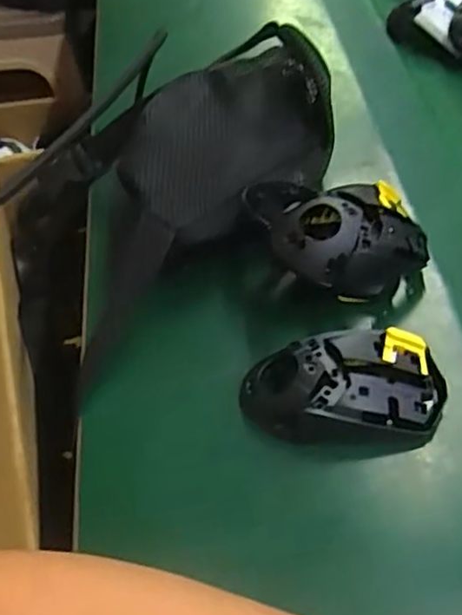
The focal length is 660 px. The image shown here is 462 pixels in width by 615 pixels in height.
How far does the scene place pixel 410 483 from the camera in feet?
1.20

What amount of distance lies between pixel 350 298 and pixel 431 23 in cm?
35.9

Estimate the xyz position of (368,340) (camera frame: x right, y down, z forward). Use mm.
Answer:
(82, 20, 392)

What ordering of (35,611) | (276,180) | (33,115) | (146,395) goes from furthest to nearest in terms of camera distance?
(33,115)
(276,180)
(146,395)
(35,611)

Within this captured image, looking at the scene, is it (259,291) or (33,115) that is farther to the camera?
(33,115)

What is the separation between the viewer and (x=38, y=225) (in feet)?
2.48

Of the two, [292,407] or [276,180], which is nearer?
[292,407]

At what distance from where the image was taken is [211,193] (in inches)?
18.11

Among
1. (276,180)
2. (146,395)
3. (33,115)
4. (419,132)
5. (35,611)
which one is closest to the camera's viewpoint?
(35,611)

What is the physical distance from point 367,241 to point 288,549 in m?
0.19

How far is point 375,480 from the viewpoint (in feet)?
1.21

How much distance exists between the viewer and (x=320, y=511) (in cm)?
36.5

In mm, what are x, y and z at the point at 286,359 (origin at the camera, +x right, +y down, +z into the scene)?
(33, 31, 392)

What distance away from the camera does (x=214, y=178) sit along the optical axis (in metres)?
0.47

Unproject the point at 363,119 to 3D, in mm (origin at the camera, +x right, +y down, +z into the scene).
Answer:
(117, -166, 593)

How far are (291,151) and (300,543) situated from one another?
0.29 metres

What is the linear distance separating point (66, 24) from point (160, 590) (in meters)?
1.19

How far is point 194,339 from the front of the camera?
0.44 m

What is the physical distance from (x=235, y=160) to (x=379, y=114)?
0.640 feet

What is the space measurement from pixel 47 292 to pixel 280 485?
426 millimetres

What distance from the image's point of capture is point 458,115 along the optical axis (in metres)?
0.62

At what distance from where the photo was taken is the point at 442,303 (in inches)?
17.66

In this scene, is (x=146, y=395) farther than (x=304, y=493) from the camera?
Yes
